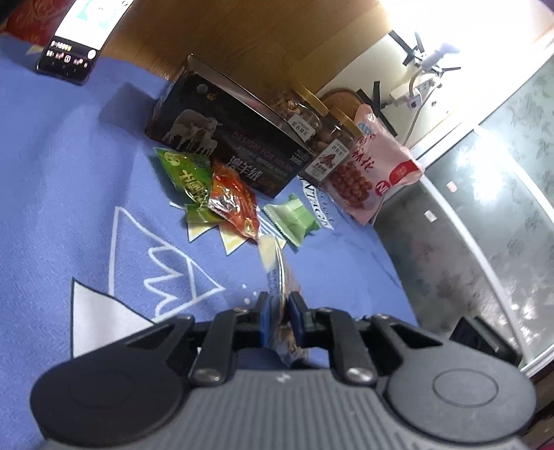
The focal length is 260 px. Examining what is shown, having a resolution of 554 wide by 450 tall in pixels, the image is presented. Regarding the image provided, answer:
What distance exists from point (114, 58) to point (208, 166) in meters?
0.28

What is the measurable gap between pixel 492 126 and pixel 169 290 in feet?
3.15

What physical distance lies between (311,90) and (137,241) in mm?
504

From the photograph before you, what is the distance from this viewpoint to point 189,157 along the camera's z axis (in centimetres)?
25.0

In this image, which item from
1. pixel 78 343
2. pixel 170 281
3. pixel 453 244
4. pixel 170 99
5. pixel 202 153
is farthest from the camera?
pixel 453 244

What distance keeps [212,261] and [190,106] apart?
15.8cm

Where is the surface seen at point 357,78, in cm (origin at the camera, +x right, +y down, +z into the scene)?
(17.2, -37.1, 50.2)

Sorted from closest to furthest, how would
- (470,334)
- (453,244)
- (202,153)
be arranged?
1. (470,334)
2. (202,153)
3. (453,244)

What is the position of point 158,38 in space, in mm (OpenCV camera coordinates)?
(-215, -341, 303)

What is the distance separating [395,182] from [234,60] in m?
0.47

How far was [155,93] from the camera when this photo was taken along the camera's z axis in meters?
0.29

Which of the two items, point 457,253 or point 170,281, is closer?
point 170,281

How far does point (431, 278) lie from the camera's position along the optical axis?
65.3 centimetres

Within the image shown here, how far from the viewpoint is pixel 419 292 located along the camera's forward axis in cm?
66.6

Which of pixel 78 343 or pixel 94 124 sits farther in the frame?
pixel 94 124

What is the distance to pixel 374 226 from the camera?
0.81m

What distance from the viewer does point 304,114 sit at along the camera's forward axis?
0.44 meters

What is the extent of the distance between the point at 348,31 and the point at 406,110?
312 mm

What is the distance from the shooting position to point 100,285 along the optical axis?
113 mm

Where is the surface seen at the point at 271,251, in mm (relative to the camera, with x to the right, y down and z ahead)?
(-12, 15, 270)

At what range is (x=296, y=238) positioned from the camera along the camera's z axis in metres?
0.32

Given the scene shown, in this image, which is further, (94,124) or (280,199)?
(280,199)

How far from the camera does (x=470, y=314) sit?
1.801 feet
